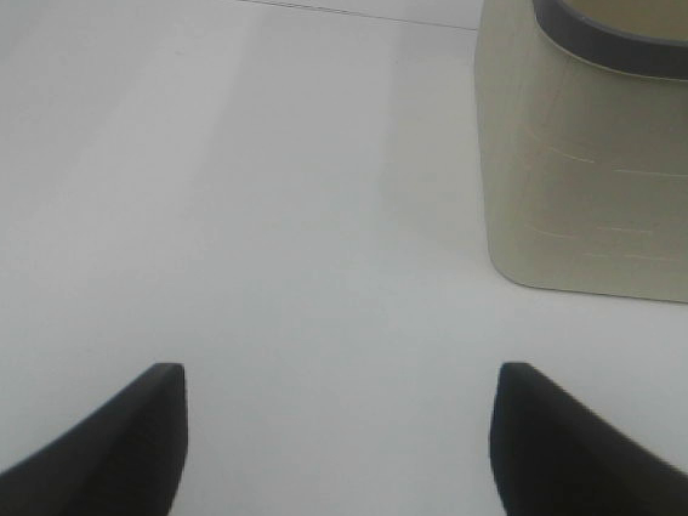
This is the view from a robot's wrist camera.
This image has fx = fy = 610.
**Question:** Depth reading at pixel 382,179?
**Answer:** 53.3 cm

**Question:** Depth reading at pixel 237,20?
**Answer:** 68.7 cm

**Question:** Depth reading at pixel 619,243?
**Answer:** 41.4 cm

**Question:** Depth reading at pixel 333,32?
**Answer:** 68.3 cm

